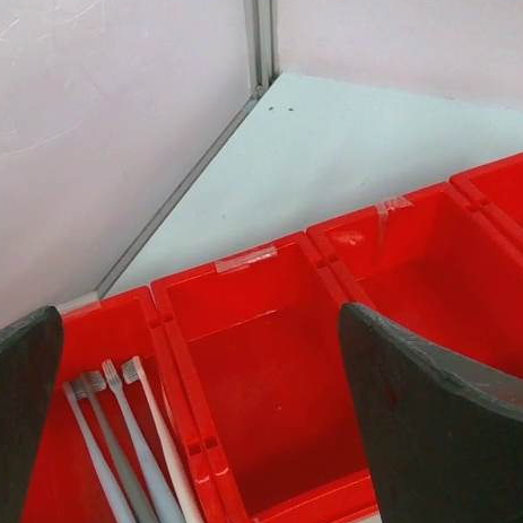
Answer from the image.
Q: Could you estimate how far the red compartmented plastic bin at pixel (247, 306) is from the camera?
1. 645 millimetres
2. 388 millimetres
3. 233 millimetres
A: 2
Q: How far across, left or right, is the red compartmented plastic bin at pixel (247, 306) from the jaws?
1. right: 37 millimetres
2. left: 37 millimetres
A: 1
